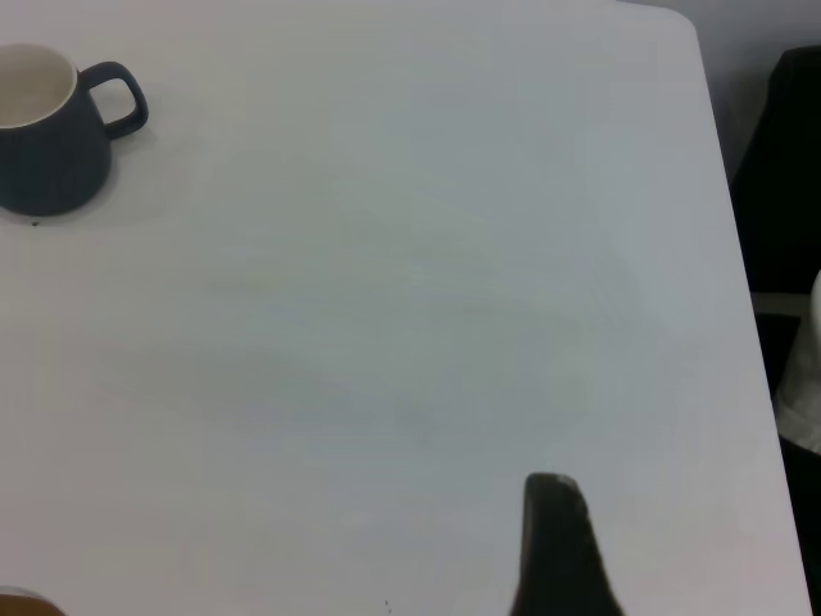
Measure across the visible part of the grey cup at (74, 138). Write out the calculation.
Real size ≈ 9.8 cm
Endpoints: (74, 66), (74, 209)
Size in the image = 209 − 66 = 143 px
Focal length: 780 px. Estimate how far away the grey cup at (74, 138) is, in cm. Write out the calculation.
Depth = focal length × real size ÷ size in the image = 780 × 9.8 ÷ 143 = 53.5 cm
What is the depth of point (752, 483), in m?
0.490
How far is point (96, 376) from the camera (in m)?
0.485
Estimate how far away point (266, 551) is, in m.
0.442
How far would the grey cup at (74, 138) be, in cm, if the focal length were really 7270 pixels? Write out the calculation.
Depth = focal length × real size ÷ size in the image = 7270 × 9.8 ÷ 143 = 498.2 cm
